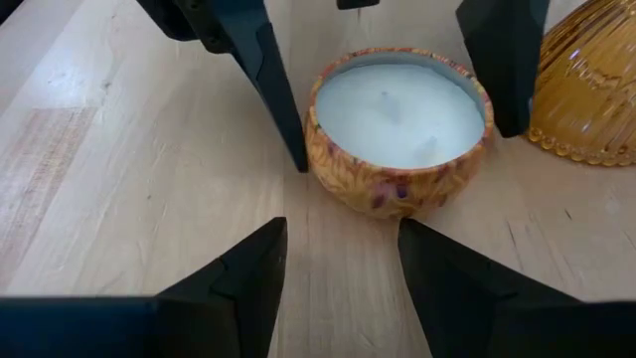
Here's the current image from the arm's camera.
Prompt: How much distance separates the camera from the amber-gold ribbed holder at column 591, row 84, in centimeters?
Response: 12.5 centimeters from the camera.

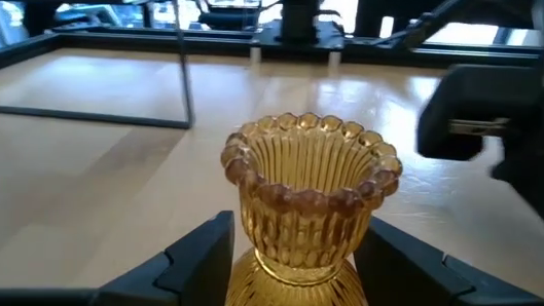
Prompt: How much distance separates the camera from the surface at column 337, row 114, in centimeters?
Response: 31.3 centimeters from the camera.

